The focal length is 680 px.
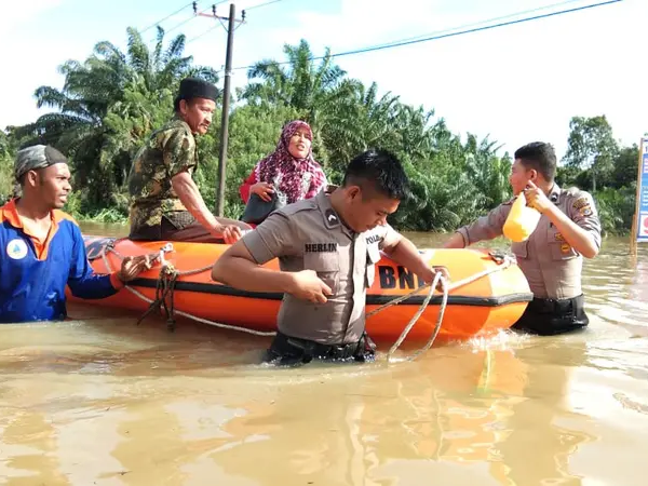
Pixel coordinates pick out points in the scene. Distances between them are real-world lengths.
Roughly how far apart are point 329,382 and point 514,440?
90cm

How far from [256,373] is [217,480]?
3.88 feet

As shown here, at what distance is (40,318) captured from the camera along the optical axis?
3822mm

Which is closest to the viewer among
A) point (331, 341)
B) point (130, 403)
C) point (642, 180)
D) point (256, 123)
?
point (130, 403)

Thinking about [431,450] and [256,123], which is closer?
[431,450]

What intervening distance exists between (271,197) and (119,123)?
19210mm

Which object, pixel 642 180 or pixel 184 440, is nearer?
pixel 184 440

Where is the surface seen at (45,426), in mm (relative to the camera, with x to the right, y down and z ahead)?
(-936, 617, 2308)

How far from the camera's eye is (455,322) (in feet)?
12.8

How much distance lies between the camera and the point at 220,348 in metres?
3.83

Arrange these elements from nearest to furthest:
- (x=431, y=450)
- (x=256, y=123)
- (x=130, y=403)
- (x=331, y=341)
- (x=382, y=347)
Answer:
(x=431, y=450) < (x=130, y=403) < (x=331, y=341) < (x=382, y=347) < (x=256, y=123)

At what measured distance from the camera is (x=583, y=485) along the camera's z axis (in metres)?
1.95

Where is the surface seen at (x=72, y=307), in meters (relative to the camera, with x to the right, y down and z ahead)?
(-1.81, 0.46, 4.94)

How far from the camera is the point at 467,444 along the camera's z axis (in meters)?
2.26

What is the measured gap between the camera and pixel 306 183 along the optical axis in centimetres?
493

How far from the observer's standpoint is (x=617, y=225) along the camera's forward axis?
974 inches

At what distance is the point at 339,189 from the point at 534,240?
1779 millimetres

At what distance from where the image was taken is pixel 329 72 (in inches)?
912

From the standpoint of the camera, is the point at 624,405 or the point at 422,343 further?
the point at 422,343

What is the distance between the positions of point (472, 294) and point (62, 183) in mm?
2302

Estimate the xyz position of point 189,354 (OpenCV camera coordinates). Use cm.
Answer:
(-71, 59, 362)

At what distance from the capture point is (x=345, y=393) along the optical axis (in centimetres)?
281

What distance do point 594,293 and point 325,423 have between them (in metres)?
5.07
